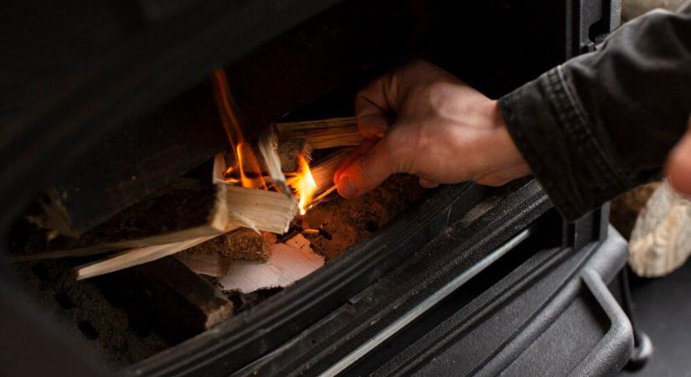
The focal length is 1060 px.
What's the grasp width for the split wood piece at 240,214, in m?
0.045 meters.
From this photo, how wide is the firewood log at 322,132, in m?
0.028 meters.
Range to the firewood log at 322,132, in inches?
39.8 inches.
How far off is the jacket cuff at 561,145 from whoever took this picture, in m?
0.866 meters.
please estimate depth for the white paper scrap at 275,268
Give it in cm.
97.4 centimeters.
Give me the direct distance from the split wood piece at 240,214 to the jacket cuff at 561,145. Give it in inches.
11.0 inches.
